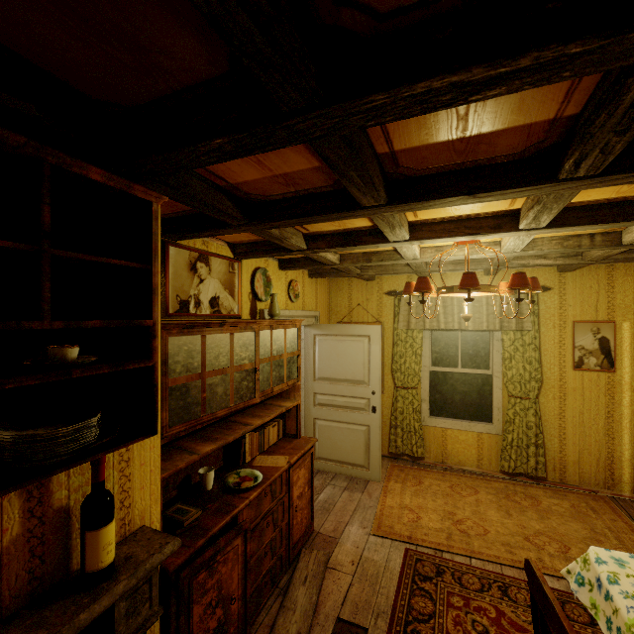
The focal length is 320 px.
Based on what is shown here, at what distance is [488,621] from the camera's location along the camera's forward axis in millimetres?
2307

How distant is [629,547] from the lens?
9.98 ft

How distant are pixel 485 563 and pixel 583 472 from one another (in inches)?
87.7

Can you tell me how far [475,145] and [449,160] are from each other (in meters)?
0.14

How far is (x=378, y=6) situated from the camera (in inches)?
28.1

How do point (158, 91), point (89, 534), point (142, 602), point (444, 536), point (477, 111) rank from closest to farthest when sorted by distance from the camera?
1. point (158, 91)
2. point (477, 111)
3. point (89, 534)
4. point (142, 602)
5. point (444, 536)

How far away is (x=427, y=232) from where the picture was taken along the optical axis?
2.35 meters

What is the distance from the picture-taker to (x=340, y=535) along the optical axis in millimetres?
3232

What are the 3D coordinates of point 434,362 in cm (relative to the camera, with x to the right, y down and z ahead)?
(179, 69, 484)

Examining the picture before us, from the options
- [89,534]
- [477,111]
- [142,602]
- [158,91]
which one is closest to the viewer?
[158,91]

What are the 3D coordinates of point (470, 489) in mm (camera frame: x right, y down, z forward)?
(1958, 2211, 4055)

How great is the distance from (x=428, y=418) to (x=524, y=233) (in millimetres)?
3360

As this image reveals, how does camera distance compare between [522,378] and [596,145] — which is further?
[522,378]

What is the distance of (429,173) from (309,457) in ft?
9.08

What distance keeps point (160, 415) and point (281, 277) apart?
95.5 inches

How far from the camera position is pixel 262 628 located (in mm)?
2266

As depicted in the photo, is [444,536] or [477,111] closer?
[477,111]

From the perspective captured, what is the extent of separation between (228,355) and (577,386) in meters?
4.42

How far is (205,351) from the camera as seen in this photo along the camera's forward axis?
6.63ft

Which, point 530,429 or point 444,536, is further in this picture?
point 530,429

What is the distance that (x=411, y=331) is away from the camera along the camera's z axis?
4.76 meters

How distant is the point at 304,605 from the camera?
240 centimetres

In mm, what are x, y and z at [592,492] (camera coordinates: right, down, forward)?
(3488, 2223, 4008)
